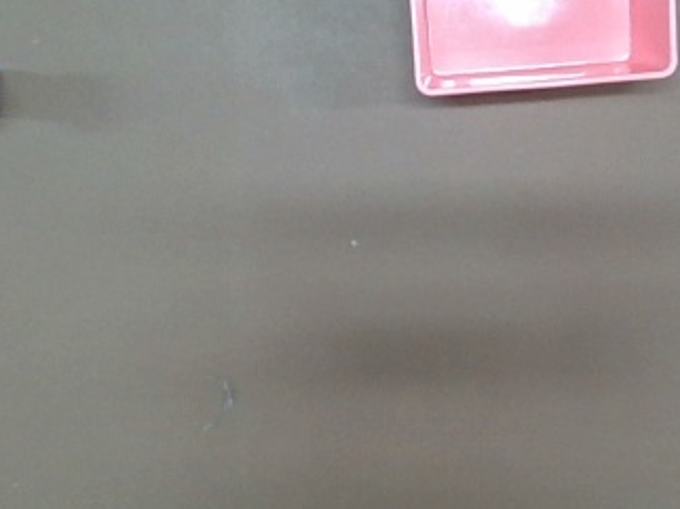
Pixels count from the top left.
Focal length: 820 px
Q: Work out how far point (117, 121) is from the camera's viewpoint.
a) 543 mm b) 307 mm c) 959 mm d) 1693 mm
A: a
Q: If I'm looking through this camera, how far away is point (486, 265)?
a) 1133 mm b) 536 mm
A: b
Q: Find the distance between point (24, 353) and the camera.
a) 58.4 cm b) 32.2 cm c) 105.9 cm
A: a
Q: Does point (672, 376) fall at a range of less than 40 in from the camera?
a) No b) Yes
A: b
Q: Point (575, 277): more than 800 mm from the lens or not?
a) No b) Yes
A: a
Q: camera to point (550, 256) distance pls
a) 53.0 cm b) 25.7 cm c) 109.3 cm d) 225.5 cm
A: a
